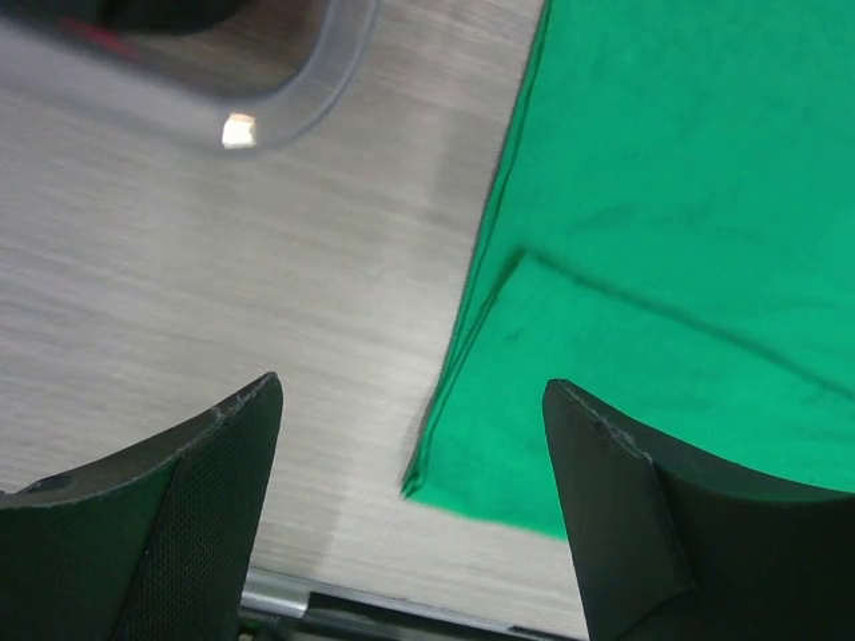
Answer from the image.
How far ahead of the fingertips is the green cloth located at (663, 263), measured along the gripper's pointing direction in mm? Leave out the unit.
Answer:
102
Which direction and how far sideways to align the fingertips with the green cloth located at (663, 263) in mm? Leave out the unit. Positive means right.
Answer:
118
